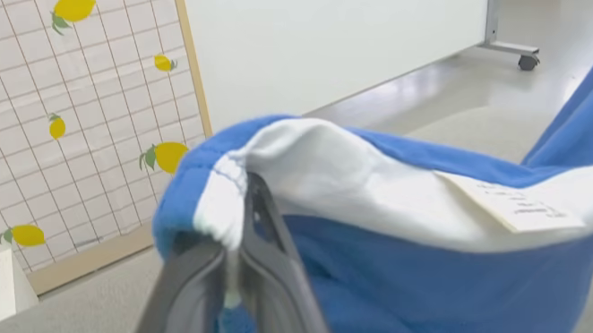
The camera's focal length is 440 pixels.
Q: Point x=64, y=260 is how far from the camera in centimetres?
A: about 88.8 cm
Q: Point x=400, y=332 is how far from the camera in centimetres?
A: about 15.9 cm
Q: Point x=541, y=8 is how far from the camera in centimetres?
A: about 233.9 cm
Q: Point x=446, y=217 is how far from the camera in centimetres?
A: about 12.7 cm
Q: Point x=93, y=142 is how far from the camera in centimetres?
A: about 82.7 cm
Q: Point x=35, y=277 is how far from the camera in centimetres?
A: about 86.1 cm
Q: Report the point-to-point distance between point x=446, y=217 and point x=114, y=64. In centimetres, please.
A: about 79.9 cm
